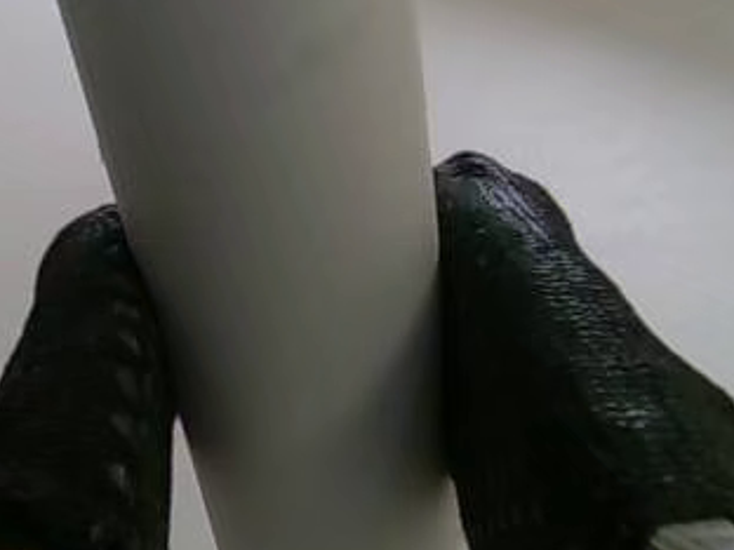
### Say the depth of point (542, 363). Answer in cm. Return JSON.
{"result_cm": 6.8}

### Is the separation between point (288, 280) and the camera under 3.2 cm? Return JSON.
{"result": false}

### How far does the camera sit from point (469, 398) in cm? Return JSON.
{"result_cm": 7.8}

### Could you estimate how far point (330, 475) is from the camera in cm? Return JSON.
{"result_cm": 8.3}

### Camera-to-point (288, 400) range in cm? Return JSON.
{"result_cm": 7.9}

